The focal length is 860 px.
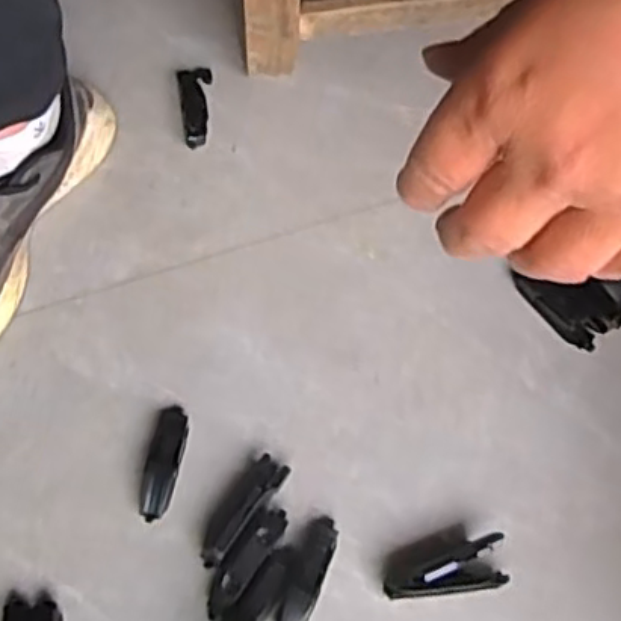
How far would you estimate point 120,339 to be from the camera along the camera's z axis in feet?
2.199

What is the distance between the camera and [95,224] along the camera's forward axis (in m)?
0.710

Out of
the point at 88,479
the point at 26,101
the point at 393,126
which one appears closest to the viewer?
the point at 26,101

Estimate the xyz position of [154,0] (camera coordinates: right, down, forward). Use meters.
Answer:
(-0.153, -0.304, 0.820)

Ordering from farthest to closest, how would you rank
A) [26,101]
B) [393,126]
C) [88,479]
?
[393,126]
[88,479]
[26,101]

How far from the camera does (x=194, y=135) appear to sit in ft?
2.417

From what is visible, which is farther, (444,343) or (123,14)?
(123,14)

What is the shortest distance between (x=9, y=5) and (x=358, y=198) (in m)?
0.353

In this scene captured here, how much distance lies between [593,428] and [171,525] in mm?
314

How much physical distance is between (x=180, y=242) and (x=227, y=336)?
0.318 feet

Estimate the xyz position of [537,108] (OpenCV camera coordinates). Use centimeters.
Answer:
(6.2, -5.6, 23.9)

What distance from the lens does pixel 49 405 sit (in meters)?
0.641

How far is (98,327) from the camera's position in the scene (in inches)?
26.56

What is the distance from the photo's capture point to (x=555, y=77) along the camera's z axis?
0.232 metres

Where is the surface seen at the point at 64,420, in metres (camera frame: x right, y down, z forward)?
(-0.183, 0.081, 0.636)

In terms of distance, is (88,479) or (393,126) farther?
(393,126)

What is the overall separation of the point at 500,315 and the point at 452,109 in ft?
1.481

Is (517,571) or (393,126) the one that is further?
(393,126)

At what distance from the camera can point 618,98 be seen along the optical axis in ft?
0.739

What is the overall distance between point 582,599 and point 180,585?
0.273m

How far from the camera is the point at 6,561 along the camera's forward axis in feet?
1.940

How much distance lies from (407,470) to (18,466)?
0.281 meters

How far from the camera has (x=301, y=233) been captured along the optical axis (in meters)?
0.720
